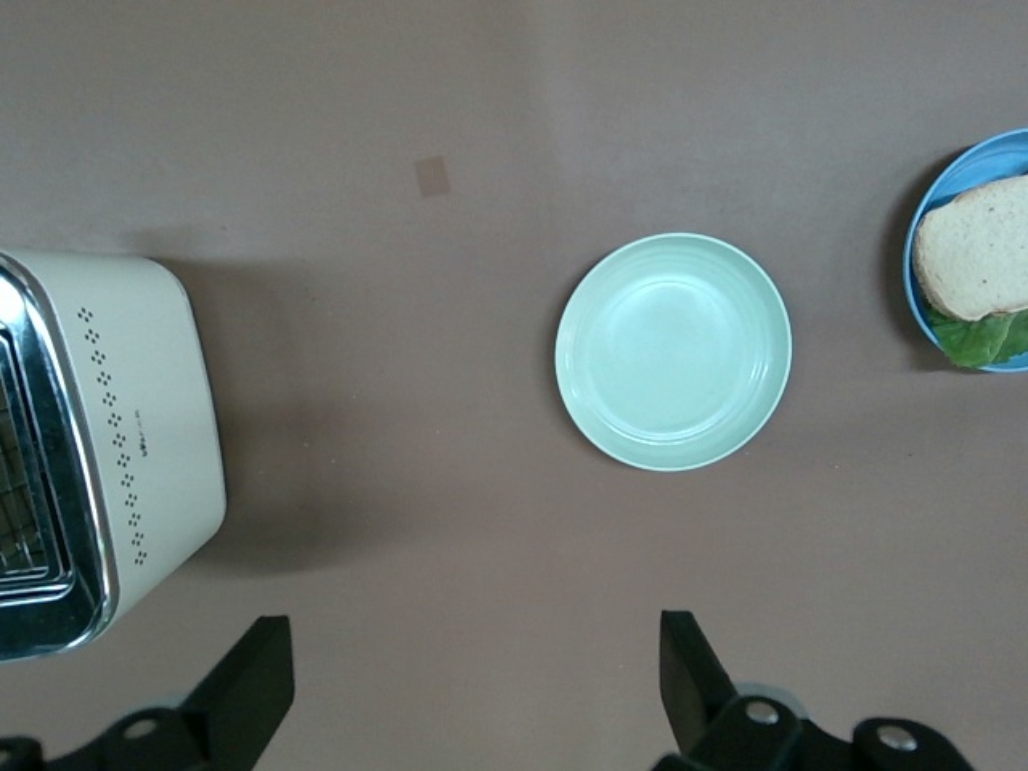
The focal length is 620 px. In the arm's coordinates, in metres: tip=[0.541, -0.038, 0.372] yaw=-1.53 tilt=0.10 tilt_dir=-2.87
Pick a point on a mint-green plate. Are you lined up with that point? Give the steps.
Mint-green plate: pixel (672, 336)
Going straight down, the gripper lands at: (497, 385)
Offset right in the image ≈ 0.150 m
Offset up in the image ≈ 0.040 m
Image right, in the arm's axes = (cos(yaw), sin(yaw)) = (cos(-1.53), sin(-1.53)) = (0.041, -0.999)
Image up, in the arm's axes = (-sin(yaw), cos(yaw)) = (0.999, 0.041)
Move = offset right · image right + offset up · image up = 0.150 · (0.041, -0.999) + 0.040 · (0.999, 0.041) = (0.046, -0.148) m
New position = tip + move = (0.541, -0.038) + (0.046, -0.148) = (0.587, -0.186) m
Length of the move = √(0.046² + (-0.148)²) = 0.155 m
Lined up (within 0.02 m)? 0.155 ≥ 0.02, so no
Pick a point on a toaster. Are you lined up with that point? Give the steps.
Toaster: pixel (113, 481)
Going straight down, the gripper lands at: (497, 385)
Offset right in the image ≈ -0.232 m
Offset up in the image ≈ -0.026 m
Image right, in the arm's axes = (cos(yaw), sin(yaw)) = (cos(-1.53), sin(-1.53)) = (0.041, -0.999)
Image up, in the arm's axes = (-sin(yaw), cos(yaw)) = (0.999, 0.041)
Move = offset right · image right + offset up · image up = -0.232 · (0.041, -0.999) + (-0.026) · (0.999, 0.041) = (-0.035, 0.231) m
New position = tip + move = (0.541, -0.038) + (-0.035, 0.231) = (0.506, 0.193) m
Length of the move = √((-0.035)² + 0.231²) = 0.234 m
Lined up (within 0.02 m)? 0.234 ≥ 0.02, so no
